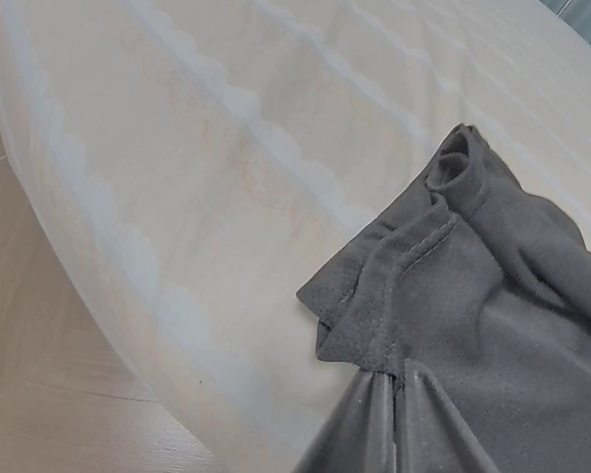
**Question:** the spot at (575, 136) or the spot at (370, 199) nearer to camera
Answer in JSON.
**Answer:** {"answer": "spot at (370, 199)"}

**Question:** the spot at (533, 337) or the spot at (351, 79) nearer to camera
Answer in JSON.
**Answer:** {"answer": "spot at (533, 337)"}

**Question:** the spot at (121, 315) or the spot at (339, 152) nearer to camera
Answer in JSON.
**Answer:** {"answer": "spot at (121, 315)"}

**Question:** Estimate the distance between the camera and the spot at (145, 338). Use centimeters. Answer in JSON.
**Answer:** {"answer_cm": 11.2}

